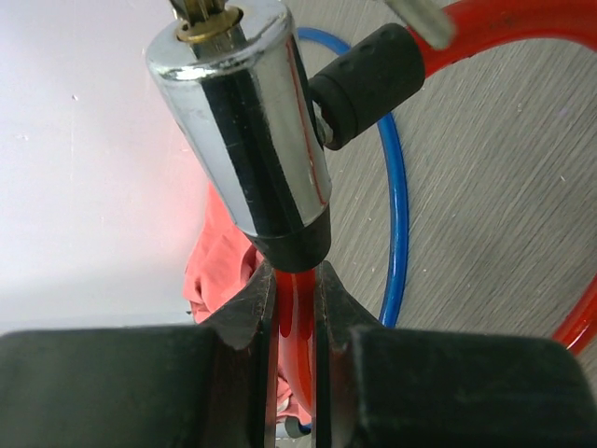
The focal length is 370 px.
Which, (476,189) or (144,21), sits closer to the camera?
(476,189)

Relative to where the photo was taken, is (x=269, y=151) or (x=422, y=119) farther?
(x=422, y=119)

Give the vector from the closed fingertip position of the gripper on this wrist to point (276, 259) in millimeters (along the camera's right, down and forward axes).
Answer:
(-3, -8, -56)

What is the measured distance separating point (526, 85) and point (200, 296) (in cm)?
50.3

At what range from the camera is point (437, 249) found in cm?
24.8

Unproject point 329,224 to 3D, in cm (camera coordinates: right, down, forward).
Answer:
(0.8, 0.0, 9.5)

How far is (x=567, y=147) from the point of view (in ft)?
0.60

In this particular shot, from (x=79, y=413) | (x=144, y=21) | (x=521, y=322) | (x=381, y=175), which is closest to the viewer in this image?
(x=79, y=413)

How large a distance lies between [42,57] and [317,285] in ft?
1.69

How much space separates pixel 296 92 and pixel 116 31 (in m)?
0.51

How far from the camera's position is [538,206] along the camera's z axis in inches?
7.59

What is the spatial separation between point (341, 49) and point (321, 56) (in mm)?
49

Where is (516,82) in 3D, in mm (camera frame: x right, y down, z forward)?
(124, -81, 206)

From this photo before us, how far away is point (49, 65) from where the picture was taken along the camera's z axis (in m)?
0.45

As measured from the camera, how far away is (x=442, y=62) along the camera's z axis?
83 mm

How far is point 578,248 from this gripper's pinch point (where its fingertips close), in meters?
0.14

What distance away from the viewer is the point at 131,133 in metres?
0.54

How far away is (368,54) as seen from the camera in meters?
0.08

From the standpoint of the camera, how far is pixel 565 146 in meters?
0.18

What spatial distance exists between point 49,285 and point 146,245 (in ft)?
0.59

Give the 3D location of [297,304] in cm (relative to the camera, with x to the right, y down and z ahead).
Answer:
(0.0, 2.4, 11.2)

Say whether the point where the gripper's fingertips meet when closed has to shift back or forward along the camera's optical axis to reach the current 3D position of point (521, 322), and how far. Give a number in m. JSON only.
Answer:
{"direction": "forward", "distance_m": 0.049}

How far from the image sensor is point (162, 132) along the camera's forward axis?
1.826 feet

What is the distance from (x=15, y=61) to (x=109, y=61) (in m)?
0.10

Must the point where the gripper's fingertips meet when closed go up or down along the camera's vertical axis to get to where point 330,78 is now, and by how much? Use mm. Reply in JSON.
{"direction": "up", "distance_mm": 47}

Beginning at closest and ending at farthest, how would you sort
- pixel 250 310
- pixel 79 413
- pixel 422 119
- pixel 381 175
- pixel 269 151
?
pixel 79 413, pixel 269 151, pixel 250 310, pixel 422 119, pixel 381 175

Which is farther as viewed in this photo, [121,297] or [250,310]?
[121,297]
